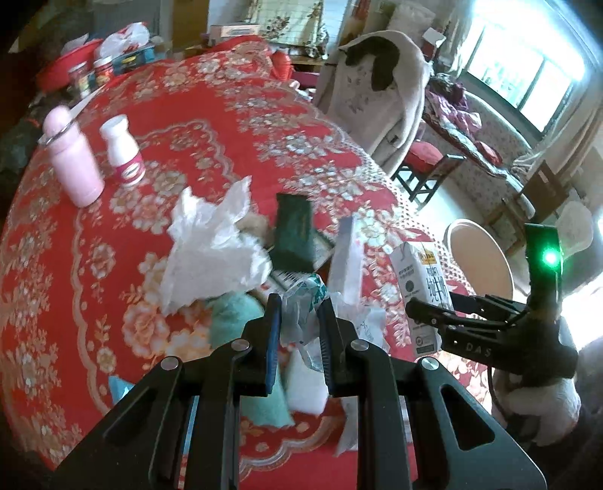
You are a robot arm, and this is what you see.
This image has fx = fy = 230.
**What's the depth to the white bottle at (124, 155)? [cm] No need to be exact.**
24 cm

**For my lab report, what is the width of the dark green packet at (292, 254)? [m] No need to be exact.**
0.04 m

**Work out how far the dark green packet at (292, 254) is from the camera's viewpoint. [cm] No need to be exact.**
22 cm

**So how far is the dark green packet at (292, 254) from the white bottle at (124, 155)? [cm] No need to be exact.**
28 cm

